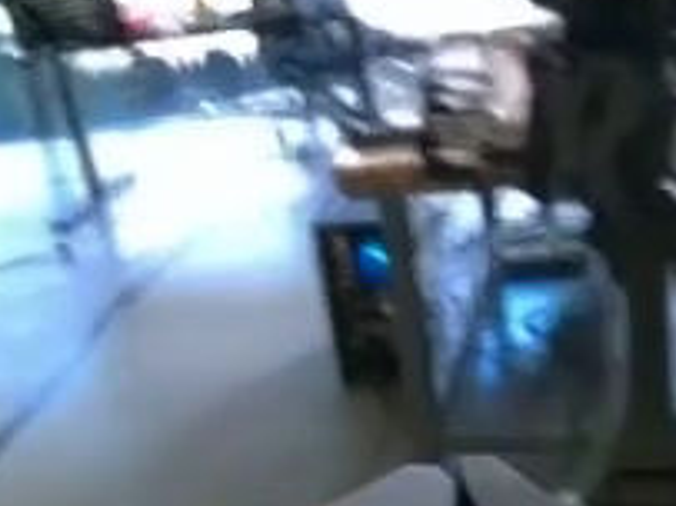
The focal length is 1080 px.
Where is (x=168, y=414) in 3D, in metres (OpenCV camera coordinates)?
(-0.457, 0.437, 2.877)

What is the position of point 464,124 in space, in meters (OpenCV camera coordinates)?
(0.064, -0.064, 0.550)

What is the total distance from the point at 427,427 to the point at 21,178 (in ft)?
9.288

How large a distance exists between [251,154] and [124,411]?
155.8cm

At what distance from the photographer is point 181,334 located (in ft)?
10.925

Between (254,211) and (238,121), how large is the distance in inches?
13.86

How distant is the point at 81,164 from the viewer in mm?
4395

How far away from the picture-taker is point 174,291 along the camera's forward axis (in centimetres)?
364.8

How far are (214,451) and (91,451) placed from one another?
0.341 metres

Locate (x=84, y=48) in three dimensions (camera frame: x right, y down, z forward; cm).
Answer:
(-95.6, -76.4, 411.8)

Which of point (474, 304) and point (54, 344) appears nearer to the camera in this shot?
point (474, 304)

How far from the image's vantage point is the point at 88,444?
280.1 centimetres

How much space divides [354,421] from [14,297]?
5.509 feet

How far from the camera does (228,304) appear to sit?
3.456 meters

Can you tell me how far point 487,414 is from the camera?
2.349 metres

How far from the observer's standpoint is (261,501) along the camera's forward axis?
2433 millimetres

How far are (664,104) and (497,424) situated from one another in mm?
1880

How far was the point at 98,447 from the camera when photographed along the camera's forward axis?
2.772 metres

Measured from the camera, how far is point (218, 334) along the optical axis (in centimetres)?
328.6
